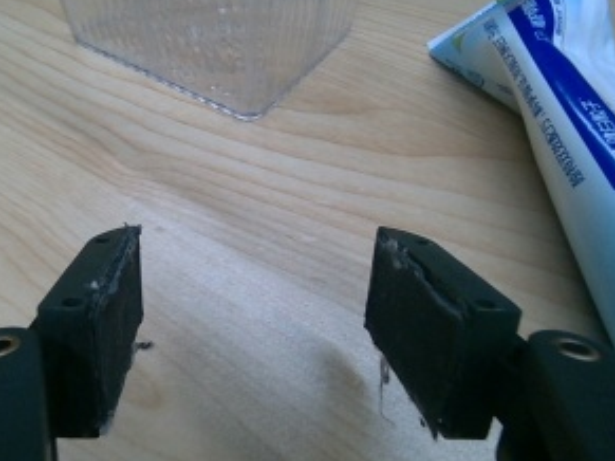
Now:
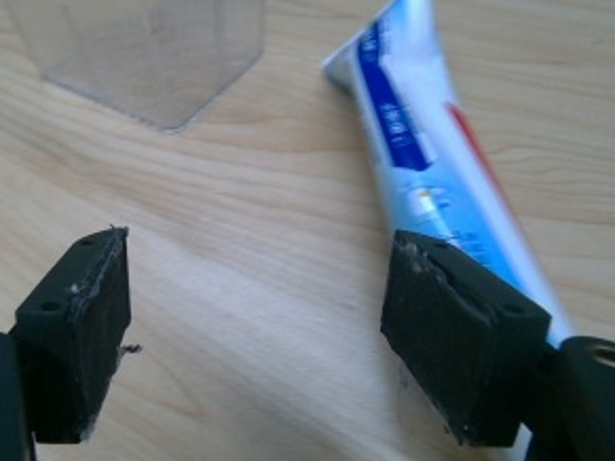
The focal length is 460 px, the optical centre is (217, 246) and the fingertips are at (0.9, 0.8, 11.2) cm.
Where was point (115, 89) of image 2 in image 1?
[171, 61]
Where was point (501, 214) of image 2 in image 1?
out of view
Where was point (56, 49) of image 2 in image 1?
[91, 6]
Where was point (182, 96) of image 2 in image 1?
[262, 75]
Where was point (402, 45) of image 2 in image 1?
[575, 23]
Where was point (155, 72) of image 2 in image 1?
[224, 43]
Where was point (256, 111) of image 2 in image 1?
[354, 98]
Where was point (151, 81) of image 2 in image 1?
[219, 54]
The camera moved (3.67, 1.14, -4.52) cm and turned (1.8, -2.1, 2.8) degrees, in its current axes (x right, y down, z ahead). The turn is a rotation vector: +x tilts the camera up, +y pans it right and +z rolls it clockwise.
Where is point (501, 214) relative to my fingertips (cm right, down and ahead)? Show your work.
Same point in image 1: out of view, so can't triangulate
Depth ≈ 13.2 cm
Right of the camera = (x - centre x) · depth / focal length = (501 - 217) · 13.2 / 460 = 8.1 cm
Down from the camera = (y - centre y) · depth / focal length = (214 - 246) · 13.2 / 460 = -0.9 cm
From the fingertips = (right, down, depth) - fingertips = (8.1, -0.9, 13.2) - (0.9, 0.8, 11.2) = (7.2, -1.7, 2.0) cm
Would the fingertips close on that exact spot? no
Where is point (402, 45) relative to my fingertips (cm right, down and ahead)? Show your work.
Same point in image 1: (575, 23)
Lens distortion: small
With the camera's turn undone = (575, 23) rotated by (-1.8, 2.1, -2.8) degrees = (586, 17)
Shift in x = 586 - 402 = 184 px
Pixels from centre = 586 - 217 = 369 px
Depth = (focal length · move right - pixels from centre · move ahead) / shift = (460 · 3.67 - 369 · (-4.52)) / 184 = (1688.2 - (-1667.88)) / 184 = 3356.08 / 184 = 18.2 cm
Right of the camera = (x - centre x) · depth / focal length = (402 - 217) · 18.2 / 460 = 7.3 cm
Down from the camera = (y - centre y) · depth / focal length = (45 - 246) · 18.2 / 460 = -8.0 cm
From the fingertips = (right, down, depth) - fingertips = (7.3, -8.0, 18.2) - (0.9, 0.8, 11.2) = (6.4, -8.8, 7.0) cm
Would the fingertips close on that exact spot? no
